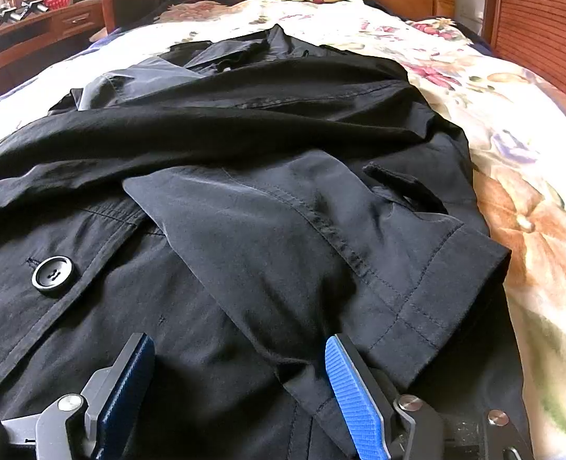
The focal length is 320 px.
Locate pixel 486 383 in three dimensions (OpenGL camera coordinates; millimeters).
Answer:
(95, -65, -118)

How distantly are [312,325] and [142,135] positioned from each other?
162 millimetres

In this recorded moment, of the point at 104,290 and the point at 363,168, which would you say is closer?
the point at 104,290

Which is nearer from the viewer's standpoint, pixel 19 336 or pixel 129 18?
pixel 19 336

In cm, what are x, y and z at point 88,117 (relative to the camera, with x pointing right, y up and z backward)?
(-13.4, 8.3, -19.6)

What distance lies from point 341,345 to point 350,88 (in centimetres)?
26.3

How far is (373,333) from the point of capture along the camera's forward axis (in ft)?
0.39

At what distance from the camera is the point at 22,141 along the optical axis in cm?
18.2

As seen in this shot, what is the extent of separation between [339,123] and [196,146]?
10.4 centimetres

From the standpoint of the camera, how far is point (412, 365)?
0.346ft

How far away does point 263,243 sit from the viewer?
141mm

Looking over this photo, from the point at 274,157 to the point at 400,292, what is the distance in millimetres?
127

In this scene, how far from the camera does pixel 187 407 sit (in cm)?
10.5

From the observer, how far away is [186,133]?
205mm

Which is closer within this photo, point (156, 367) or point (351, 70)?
point (156, 367)

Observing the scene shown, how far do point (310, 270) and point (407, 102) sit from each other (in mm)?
253

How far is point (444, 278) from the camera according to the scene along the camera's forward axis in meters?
0.12

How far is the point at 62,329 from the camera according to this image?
4.78 inches

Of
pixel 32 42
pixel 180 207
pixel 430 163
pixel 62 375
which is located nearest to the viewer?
pixel 62 375

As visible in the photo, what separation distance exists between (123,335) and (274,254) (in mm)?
74

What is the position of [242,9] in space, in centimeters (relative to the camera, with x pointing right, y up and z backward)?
(-14.7, 102.5, -127.8)

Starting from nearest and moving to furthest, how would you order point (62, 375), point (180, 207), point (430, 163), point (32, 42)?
point (62, 375) → point (180, 207) → point (430, 163) → point (32, 42)

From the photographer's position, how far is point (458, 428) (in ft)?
0.21
